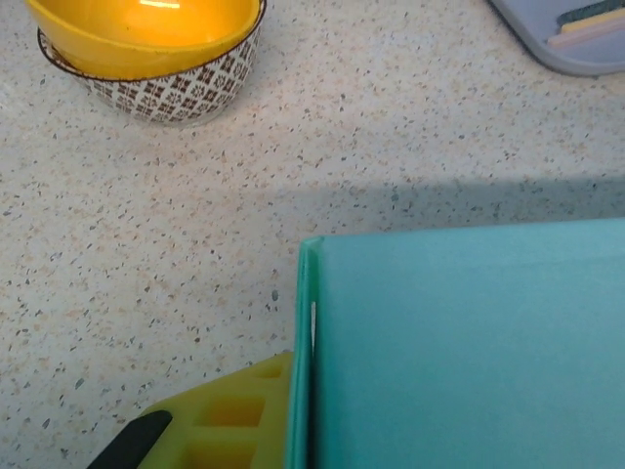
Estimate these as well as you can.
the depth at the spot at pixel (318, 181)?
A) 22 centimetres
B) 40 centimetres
A

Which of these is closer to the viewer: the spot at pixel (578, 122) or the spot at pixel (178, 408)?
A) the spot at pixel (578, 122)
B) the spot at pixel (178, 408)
B

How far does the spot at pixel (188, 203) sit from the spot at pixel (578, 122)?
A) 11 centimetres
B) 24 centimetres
B

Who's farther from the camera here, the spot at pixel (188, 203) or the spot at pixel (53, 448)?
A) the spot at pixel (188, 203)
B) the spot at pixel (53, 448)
A

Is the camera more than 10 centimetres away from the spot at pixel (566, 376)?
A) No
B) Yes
A

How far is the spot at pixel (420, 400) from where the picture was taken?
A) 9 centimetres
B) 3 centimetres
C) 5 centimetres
C

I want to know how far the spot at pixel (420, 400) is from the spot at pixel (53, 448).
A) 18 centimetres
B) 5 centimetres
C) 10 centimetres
A

